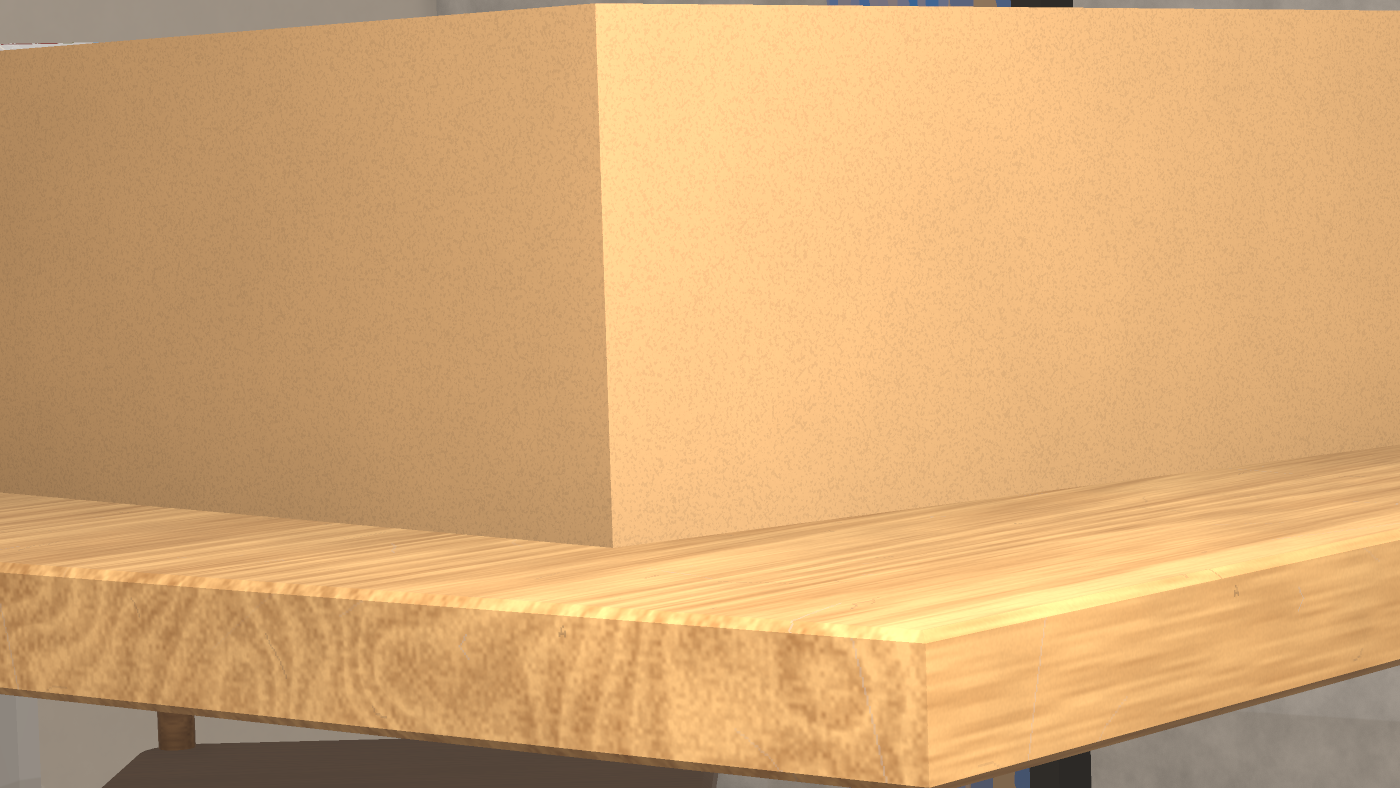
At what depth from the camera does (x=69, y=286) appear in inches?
36.78

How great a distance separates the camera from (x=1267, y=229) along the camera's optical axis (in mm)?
938

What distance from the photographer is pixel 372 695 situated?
0.718 metres

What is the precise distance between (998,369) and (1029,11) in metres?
0.089

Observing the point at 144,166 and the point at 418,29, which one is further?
the point at 144,166

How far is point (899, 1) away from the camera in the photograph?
2.690m

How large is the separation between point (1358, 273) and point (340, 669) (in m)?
0.362

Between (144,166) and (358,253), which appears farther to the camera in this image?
(144,166)

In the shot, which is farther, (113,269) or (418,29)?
(113,269)

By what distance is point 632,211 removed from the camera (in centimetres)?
78.3

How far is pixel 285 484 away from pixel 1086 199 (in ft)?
0.696

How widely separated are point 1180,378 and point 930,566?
0.205 meters

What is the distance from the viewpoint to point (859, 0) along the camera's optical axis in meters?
2.714

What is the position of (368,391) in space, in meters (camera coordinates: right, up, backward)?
(-0.079, 0.001, -0.843)

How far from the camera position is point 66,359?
0.938 m

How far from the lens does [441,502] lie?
825 mm

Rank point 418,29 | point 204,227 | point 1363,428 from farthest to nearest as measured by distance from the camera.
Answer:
1. point 1363,428
2. point 204,227
3. point 418,29

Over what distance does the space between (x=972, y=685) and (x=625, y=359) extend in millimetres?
167

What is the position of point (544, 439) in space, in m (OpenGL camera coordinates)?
(-0.035, -0.010, -0.797)

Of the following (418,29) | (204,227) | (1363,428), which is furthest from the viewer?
(1363,428)

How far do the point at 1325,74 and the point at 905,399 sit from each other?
184mm

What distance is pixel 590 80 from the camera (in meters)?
0.777

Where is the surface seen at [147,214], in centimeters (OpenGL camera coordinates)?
(-14.2, 4.6, -90.5)
